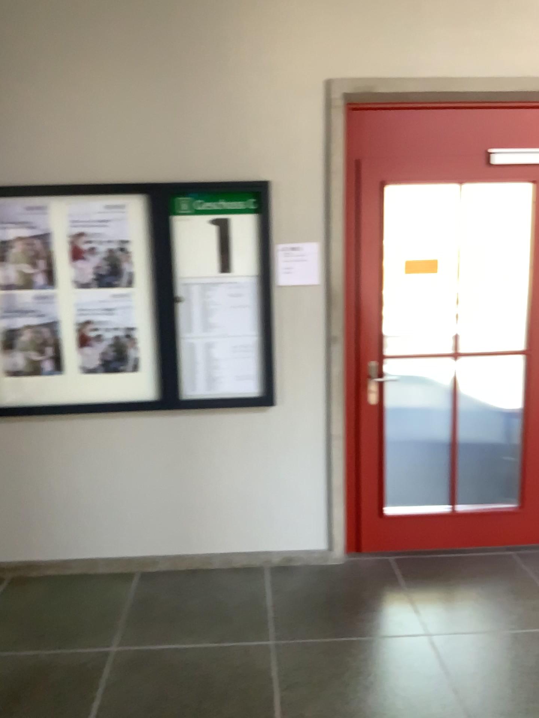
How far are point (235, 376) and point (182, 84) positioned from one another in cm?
144

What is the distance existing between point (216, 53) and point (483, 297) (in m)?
1.79

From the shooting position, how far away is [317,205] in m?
3.00

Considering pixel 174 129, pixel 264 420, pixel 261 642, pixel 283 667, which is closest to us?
pixel 283 667

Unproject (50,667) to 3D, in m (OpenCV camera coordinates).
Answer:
(-0.89, 1.29, 2.46)

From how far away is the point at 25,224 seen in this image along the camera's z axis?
296cm

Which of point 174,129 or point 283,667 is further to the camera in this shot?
point 174,129

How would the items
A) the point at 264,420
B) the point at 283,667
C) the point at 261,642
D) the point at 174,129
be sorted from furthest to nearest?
the point at 264,420 > the point at 174,129 > the point at 261,642 > the point at 283,667

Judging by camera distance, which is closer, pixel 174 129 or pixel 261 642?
pixel 261 642

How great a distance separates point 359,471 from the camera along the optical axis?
10.8ft

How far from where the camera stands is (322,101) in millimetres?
2926

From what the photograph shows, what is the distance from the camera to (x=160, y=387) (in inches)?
122

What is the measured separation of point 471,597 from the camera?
2.88m

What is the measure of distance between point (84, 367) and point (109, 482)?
24.6 inches

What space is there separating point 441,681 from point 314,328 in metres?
1.65

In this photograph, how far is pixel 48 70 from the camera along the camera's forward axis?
284cm

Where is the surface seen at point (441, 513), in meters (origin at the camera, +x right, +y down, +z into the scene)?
(0.95, 0.90, 3.35)

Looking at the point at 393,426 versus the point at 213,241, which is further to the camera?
the point at 393,426

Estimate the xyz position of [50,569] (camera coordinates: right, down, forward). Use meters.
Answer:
(-1.15, 1.15, 3.19)

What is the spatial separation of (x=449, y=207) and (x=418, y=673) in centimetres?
215

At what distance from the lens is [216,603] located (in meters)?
2.89

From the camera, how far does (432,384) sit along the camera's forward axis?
3.20 m

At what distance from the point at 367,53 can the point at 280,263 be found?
108 centimetres
